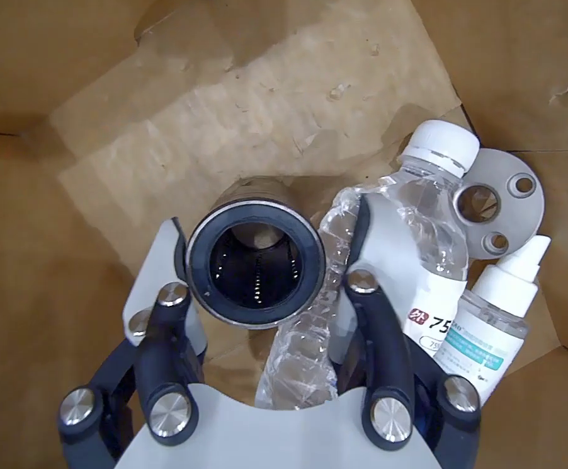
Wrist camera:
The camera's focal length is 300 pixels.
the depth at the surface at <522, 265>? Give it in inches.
approximately 6.0 in
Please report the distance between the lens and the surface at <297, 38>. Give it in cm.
approximately 14.8 cm
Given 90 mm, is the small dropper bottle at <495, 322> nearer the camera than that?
nope
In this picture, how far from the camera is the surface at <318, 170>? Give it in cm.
approximately 16.7 cm
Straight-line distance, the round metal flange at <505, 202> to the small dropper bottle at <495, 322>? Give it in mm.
approximately 63 mm
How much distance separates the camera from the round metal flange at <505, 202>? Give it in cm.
approximately 13.9 cm
